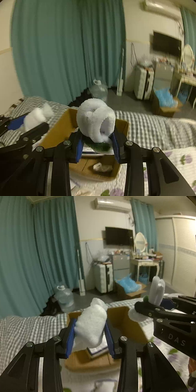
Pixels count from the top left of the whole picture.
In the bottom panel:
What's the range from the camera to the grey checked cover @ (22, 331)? 310 mm
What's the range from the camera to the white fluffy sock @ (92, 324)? 91 mm
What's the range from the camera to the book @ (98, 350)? 224 mm
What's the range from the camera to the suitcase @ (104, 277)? 1711 mm
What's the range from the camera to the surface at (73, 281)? 2026 mm
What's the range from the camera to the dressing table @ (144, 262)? 1779 mm
